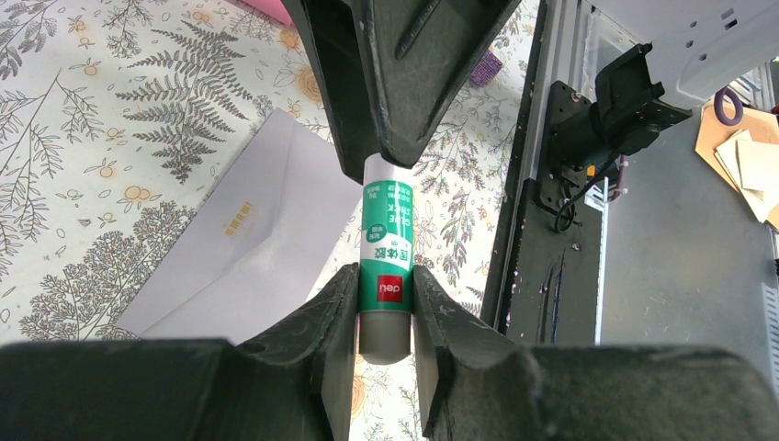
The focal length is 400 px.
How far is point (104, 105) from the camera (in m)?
0.310
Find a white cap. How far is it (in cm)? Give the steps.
Pixel: (385, 325)
Edges: (383, 364), (385, 310)
Apparent size = sqrt((385 - 383)^2 + (364 - 310)^2) = 54 px
Real size: about 1.9 cm
Depth = focal length * real size / apparent size = 400 * 1.9 / 54 = 14.1 cm
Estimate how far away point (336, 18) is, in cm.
15.7
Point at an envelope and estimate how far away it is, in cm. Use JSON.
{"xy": [233, 277], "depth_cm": 31.2}
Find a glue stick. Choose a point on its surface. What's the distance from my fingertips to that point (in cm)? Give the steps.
Where the fingertips would meet: pixel (385, 274), depth: about 14.9 cm
Glue stick: pixel (388, 197), depth: about 14.1 cm
Forward = object depth - fingertip depth = 14.1 - 14.9 = -0.8 cm
Right of the fingertips: about 0.1 cm
Down from the fingertips: about -2.9 cm
Straight-line distance = sqrt(forward^2 + right^2 + down^2) = sqrt((-0.8)^2 + 0.1^2 + (-2.9)^2) = 3.0 cm
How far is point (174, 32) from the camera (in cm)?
35.0
